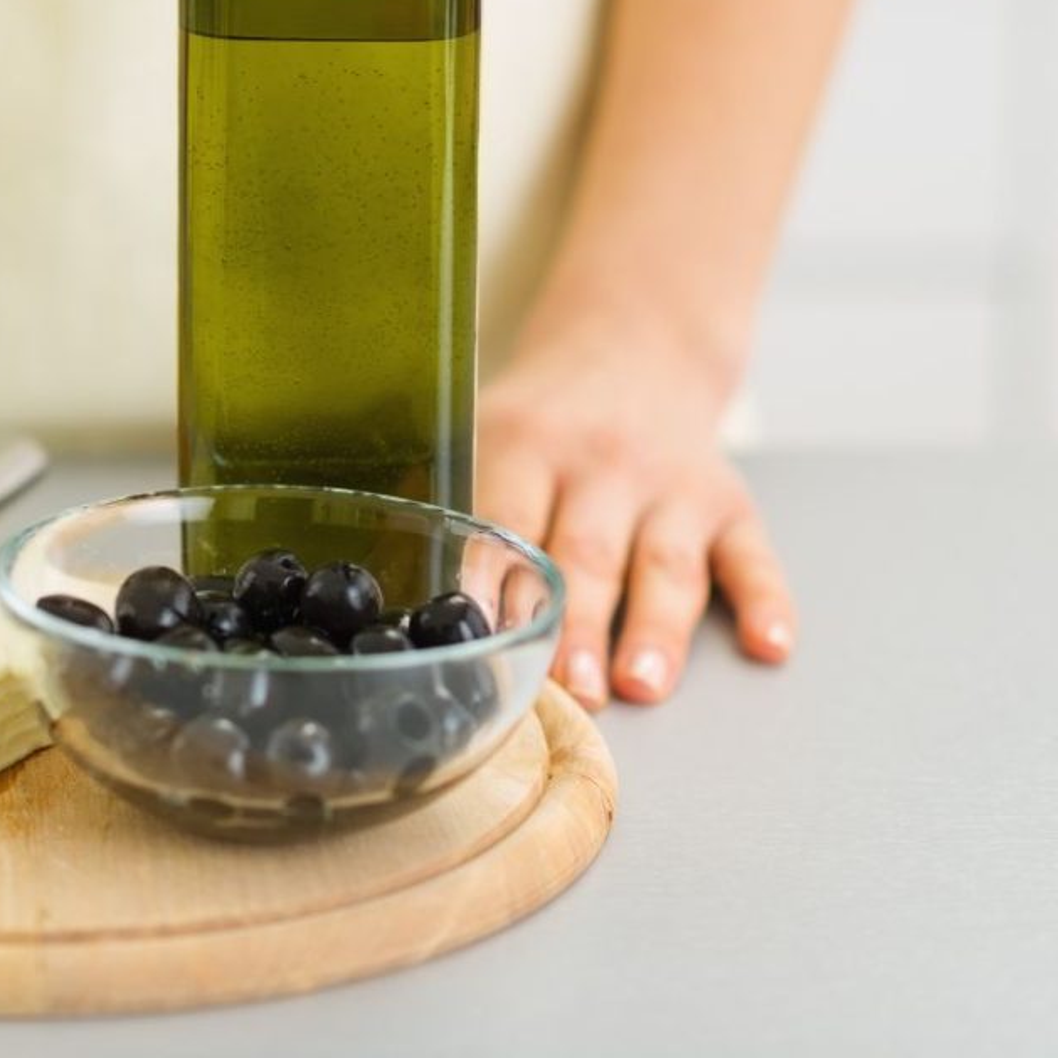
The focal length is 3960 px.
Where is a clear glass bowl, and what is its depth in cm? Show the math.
Pixel: (253, 702)
Opposite edges: (26, 655), (547, 666)
Apparent size = √((547 - 26)² + (666 - 655)²) = 521 px
Real size ≈ 11.4 cm
Depth = focal length · real size / apparent size = 3960 · 11.4 / 521 = 86.6 cm
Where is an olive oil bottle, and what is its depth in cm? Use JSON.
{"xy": [335, 10], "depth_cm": 93.0}
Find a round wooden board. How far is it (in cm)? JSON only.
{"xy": [39, 883], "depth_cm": 86.5}
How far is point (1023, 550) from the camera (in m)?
1.114
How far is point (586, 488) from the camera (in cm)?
107.6
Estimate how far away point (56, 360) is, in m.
1.247
